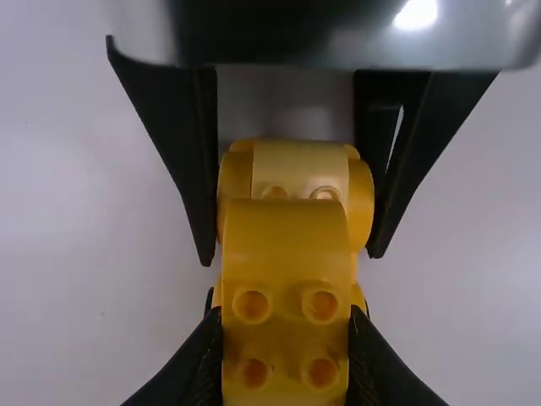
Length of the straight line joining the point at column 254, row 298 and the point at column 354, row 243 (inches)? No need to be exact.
The point at column 254, row 298 and the point at column 354, row 243 sit about 2in from each other.
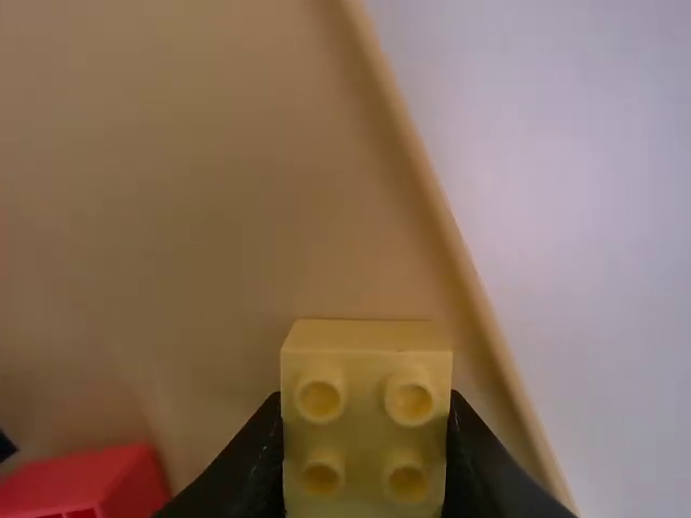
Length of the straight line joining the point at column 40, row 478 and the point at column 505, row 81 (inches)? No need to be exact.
The point at column 40, row 478 and the point at column 505, row 81 sit about 5in from each other.
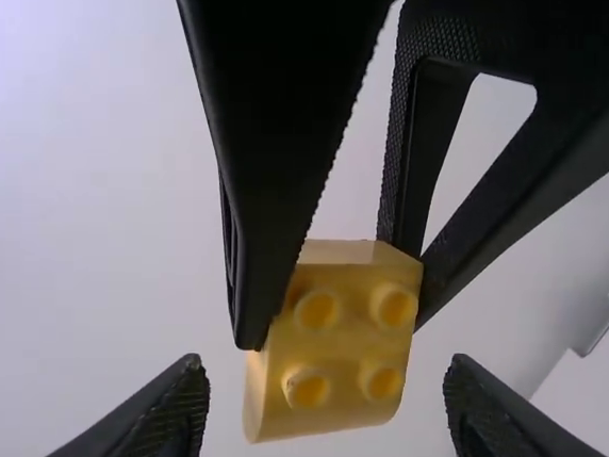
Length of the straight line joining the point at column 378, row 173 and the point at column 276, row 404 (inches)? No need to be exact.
The point at column 378, row 173 and the point at column 276, row 404 sit about 15in from each other.
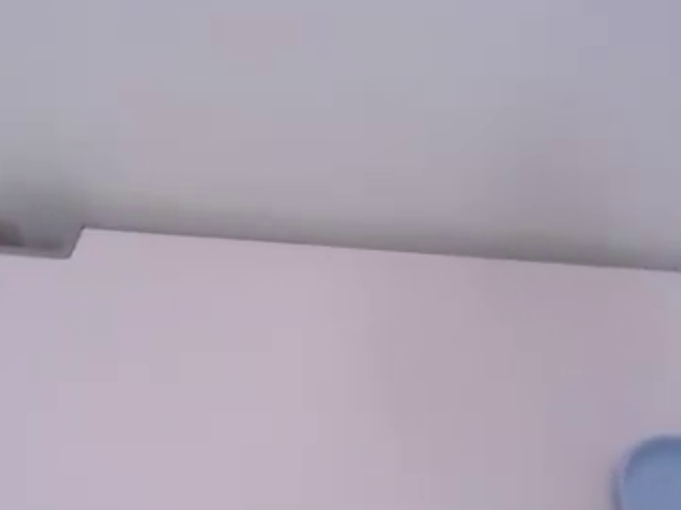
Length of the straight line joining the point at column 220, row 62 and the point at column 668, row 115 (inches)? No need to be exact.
The point at column 220, row 62 and the point at column 668, row 115 sit about 10in from each other.
